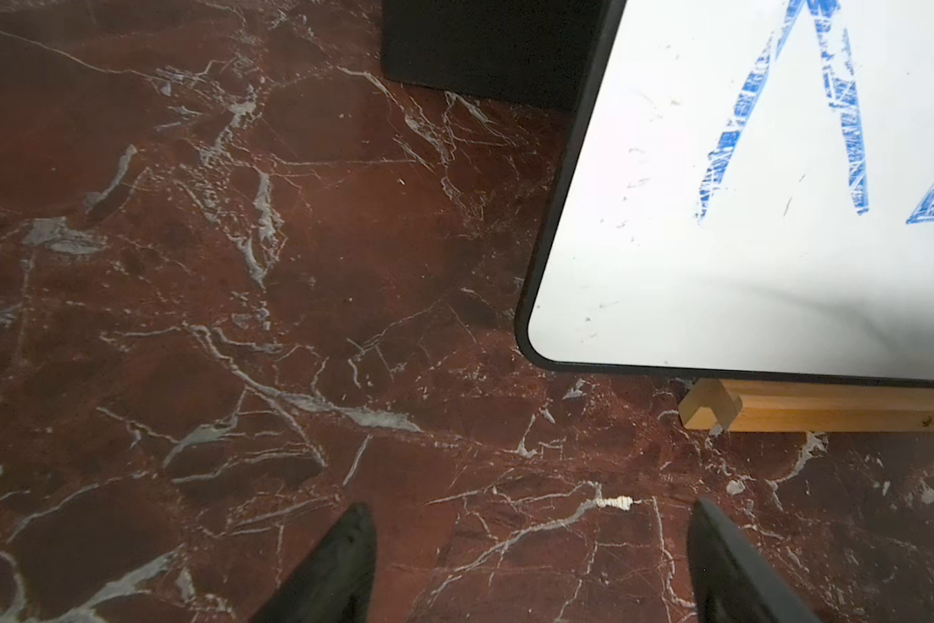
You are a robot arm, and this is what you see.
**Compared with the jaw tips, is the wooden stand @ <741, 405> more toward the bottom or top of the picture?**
top

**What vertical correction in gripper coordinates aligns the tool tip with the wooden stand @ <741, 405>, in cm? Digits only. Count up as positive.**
-7.3

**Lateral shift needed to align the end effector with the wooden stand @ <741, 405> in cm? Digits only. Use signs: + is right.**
+10.1

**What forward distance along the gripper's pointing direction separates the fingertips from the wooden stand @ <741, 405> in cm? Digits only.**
10.7

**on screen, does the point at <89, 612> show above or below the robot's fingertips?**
below

